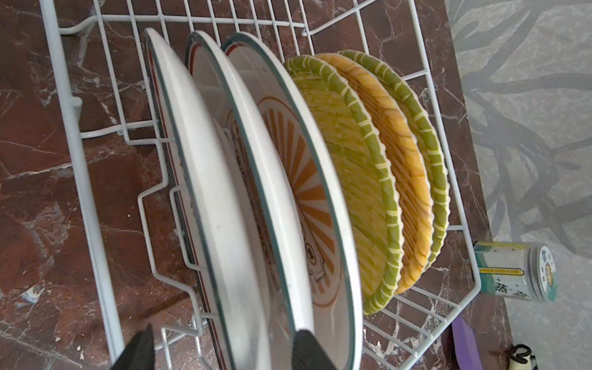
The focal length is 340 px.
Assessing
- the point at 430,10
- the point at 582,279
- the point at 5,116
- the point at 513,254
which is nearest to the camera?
the point at 5,116

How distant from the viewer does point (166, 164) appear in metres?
0.266

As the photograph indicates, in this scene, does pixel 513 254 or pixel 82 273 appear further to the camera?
pixel 513 254

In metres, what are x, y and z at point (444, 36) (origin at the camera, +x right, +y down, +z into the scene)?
(0.271, -0.266, 0.695)

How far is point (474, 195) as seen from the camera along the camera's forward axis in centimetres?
69.8

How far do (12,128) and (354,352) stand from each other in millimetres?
234

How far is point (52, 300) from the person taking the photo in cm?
20.2

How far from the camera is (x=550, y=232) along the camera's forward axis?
74.1 centimetres

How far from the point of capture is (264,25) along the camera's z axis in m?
0.362

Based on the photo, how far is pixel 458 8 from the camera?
2.546 ft

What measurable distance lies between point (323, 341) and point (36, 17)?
0.267 m

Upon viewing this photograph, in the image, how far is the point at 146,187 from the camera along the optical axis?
10.00 inches

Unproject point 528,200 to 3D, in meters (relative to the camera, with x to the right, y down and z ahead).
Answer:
(0.426, 0.022, 0.754)

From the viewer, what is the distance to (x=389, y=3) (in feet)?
1.851

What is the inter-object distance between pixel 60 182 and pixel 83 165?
0.379 ft

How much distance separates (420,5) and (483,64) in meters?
0.208

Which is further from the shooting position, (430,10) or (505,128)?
(505,128)

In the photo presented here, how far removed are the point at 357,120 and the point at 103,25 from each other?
209 mm

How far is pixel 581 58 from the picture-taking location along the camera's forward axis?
67.5 centimetres

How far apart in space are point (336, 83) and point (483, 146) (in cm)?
68.6

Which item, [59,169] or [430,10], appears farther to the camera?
[430,10]

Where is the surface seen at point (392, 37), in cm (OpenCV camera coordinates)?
(14.5, -21.8, 55.8)

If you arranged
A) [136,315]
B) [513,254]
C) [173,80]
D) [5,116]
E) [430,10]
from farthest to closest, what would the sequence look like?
[430,10], [513,254], [136,315], [5,116], [173,80]
